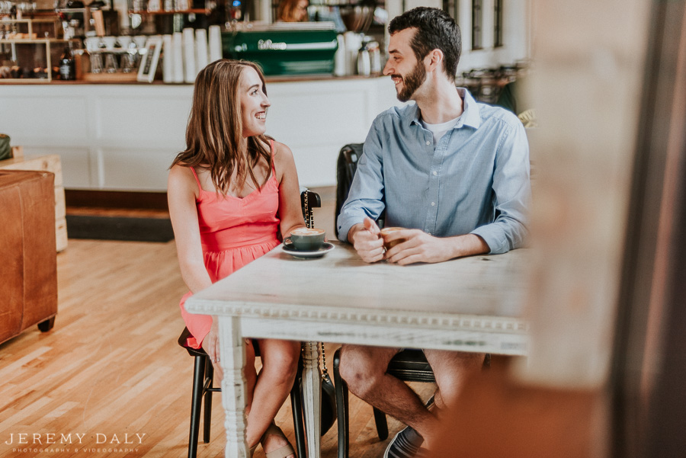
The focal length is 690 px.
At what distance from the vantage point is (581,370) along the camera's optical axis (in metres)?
0.43

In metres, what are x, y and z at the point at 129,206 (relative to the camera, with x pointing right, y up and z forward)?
(-1.81, 0.19, 5.85)

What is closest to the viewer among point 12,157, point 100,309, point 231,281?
point 231,281

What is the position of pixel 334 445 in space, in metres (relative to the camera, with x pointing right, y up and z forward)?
(-0.02, -0.65, 2.09)

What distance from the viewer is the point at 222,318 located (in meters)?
1.35

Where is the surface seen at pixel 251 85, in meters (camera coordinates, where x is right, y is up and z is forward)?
(-0.26, 0.41, 1.98)

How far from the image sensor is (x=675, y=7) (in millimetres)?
366

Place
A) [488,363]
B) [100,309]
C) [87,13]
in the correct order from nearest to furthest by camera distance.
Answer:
[488,363] → [100,309] → [87,13]

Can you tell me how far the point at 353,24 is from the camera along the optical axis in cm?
727

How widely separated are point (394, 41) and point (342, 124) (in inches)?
145

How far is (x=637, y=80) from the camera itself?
1.23 ft

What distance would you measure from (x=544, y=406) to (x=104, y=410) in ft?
6.89

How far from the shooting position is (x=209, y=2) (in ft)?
22.2

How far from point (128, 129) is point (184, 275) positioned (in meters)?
4.18

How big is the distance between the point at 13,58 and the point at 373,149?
213 inches

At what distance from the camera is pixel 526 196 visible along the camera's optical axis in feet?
5.93

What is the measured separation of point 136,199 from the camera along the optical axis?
19.0 ft

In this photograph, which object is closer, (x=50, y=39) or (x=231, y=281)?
(x=231, y=281)

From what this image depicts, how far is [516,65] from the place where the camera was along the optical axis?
24.3 ft

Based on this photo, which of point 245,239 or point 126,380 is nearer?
point 245,239

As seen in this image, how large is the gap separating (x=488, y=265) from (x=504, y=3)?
379 inches

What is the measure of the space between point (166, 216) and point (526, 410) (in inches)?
207

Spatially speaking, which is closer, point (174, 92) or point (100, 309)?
point (100, 309)
